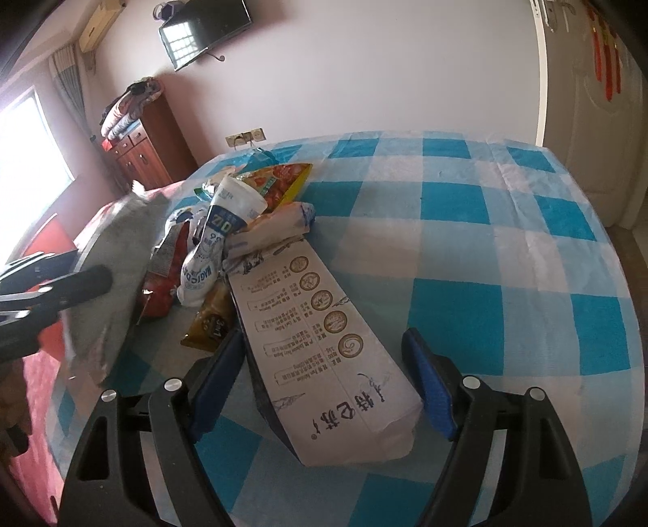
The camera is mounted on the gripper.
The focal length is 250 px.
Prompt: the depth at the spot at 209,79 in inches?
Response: approximately 46.1 in

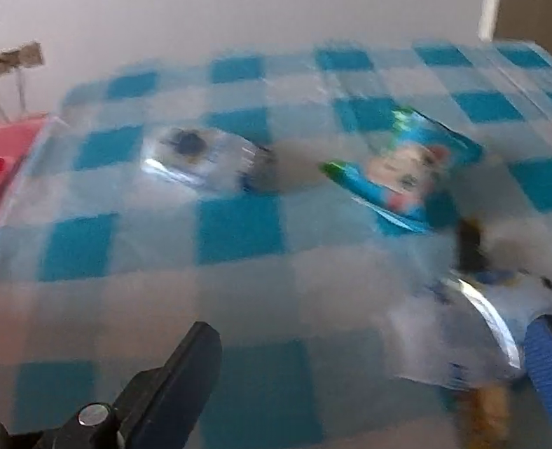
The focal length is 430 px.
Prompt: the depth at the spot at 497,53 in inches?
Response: approximately 17.1 in

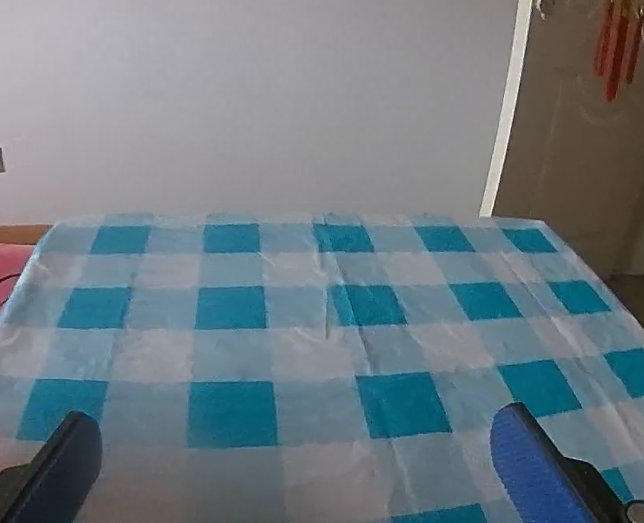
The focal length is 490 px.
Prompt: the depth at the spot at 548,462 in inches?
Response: approximately 3.3 in

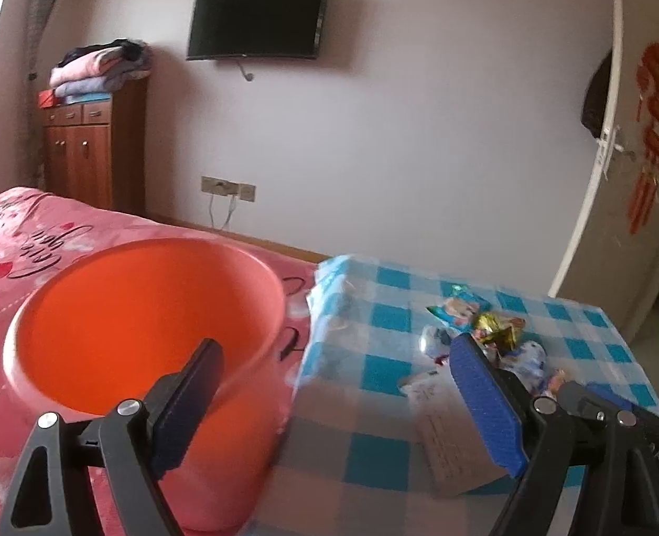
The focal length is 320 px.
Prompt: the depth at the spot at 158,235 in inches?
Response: approximately 29.2 in

